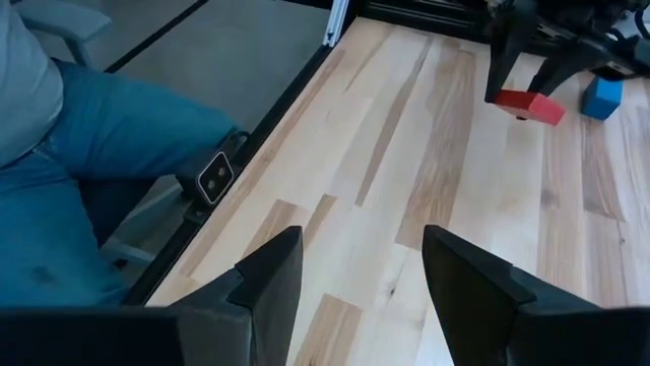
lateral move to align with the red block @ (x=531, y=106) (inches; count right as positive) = 5.8
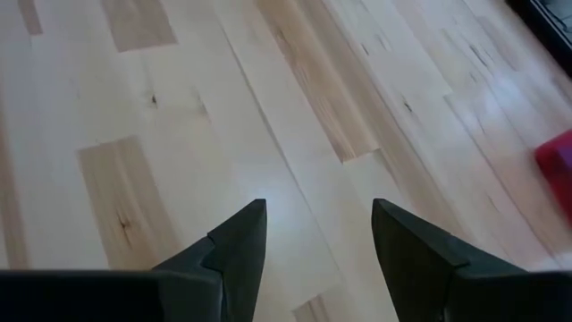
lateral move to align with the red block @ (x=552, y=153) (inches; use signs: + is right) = 10.3
